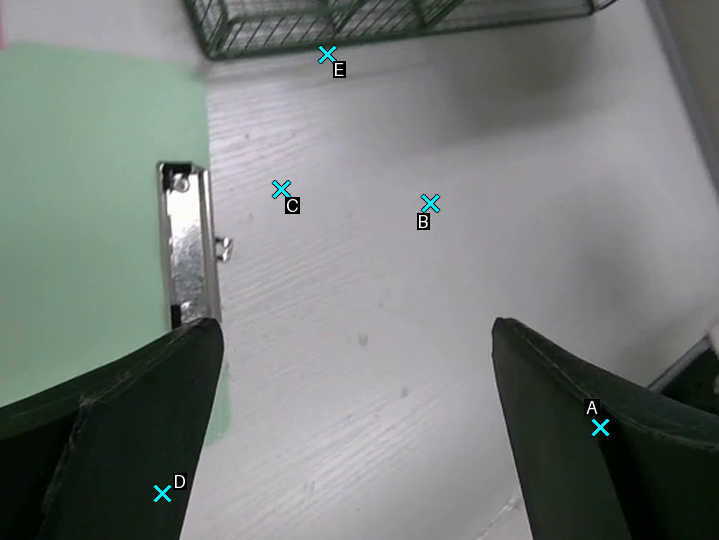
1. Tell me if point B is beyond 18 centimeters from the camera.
Yes.
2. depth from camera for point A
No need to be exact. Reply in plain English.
Roughly 8 centimeters.
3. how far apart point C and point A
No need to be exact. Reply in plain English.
Straight line: 28 centimeters.
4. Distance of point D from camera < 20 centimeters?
Yes.
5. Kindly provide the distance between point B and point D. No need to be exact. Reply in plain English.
31 centimeters or so.
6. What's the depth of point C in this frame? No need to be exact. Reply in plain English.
34 centimeters from the camera.
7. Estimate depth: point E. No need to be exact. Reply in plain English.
It's 37 centimeters away.
